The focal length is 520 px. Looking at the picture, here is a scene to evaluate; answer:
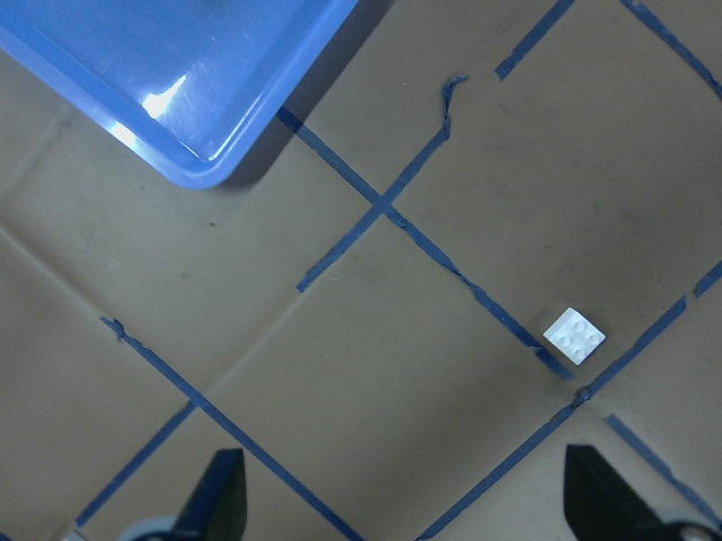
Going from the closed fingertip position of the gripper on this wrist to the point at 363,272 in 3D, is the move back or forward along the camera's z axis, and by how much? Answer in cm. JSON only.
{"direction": "forward", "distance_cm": 28.1}

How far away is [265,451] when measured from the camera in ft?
1.555

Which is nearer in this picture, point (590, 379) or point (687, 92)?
point (687, 92)

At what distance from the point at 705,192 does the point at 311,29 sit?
336 mm

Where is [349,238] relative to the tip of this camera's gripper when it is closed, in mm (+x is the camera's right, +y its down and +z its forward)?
(-24, -84, 277)

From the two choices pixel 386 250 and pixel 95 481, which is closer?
pixel 386 250

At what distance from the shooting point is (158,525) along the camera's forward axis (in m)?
0.492

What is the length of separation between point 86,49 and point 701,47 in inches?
19.09

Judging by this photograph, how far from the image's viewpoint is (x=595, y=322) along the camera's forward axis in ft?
1.428

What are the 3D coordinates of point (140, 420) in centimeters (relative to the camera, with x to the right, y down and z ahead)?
(-20.3, 13.7, 47.7)

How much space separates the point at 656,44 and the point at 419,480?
0.406 metres

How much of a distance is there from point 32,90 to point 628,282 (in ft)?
1.703

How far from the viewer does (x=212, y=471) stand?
0.131 metres

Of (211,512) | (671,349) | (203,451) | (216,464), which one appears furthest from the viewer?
(203,451)

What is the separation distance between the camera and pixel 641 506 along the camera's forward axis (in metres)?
0.112

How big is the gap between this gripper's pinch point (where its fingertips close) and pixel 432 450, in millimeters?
323

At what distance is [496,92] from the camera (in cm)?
41.1

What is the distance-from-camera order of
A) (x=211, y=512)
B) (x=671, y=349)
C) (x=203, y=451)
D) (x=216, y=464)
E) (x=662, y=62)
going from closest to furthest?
(x=211, y=512), (x=216, y=464), (x=662, y=62), (x=671, y=349), (x=203, y=451)

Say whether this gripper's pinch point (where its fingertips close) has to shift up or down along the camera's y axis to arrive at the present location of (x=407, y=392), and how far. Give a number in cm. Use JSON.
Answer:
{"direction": "down", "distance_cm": 4.9}

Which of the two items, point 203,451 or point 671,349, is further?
point 203,451

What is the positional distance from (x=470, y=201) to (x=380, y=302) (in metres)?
0.112

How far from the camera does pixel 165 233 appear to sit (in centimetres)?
44.8

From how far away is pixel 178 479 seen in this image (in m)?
0.484

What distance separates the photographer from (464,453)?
0.462 m

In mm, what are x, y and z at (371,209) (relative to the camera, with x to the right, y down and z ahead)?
(7, -51, 432)

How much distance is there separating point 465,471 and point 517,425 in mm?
62

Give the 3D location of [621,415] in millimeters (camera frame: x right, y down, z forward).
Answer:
(220, 124, 447)
